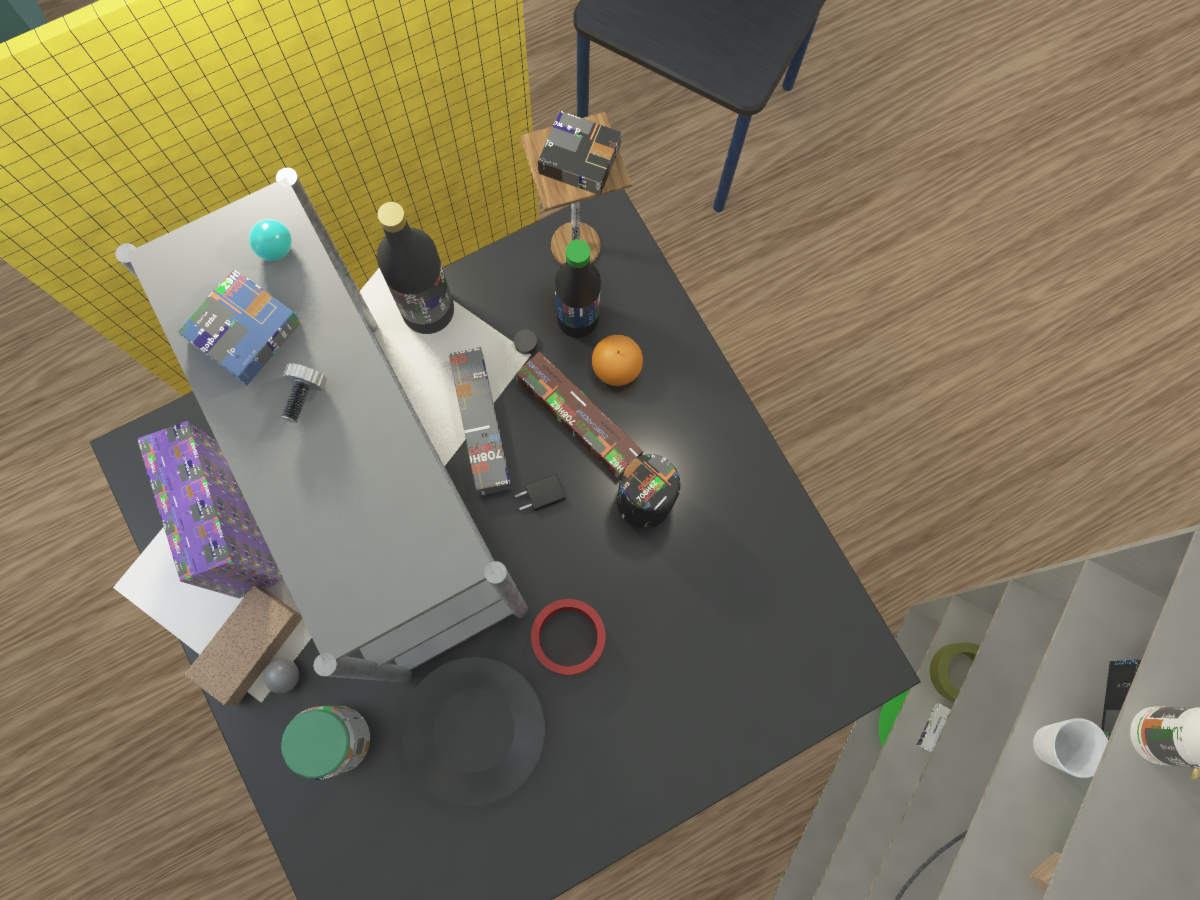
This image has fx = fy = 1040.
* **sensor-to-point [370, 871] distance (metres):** 1.31
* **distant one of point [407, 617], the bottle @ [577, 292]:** bottle @ [577, 292]
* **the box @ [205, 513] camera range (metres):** 1.19
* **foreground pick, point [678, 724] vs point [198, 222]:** point [198, 222]
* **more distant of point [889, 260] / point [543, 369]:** point [889, 260]
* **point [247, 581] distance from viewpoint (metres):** 1.31
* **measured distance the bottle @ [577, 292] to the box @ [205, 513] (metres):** 0.53
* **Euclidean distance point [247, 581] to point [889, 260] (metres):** 1.77
